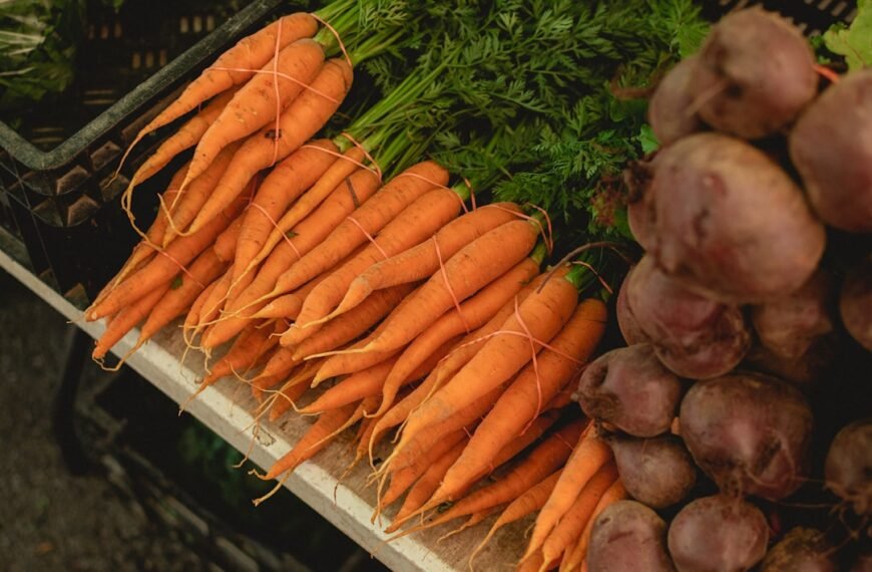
Prompt: What's the z-distance of the beet seen at x=730, y=222 from the camera?
Response: 0.609 metres

Prompt: how far the carrot seen at x=531, y=389 from the beet seen at x=730, y=222
Response: 0.281 metres

Prompt: For the log: distance between the point at x=793, y=79 and the point at x=65, y=236?
Response: 0.547 metres

Prompt: Tell me the distance from the viewpoint to the carrot seen at x=531, y=389.
Response: 0.861 metres

Prompt: Now determine: the point at x=793, y=79 or the point at x=573, y=76, which is farther from the camera?
Response: The point at x=573, y=76

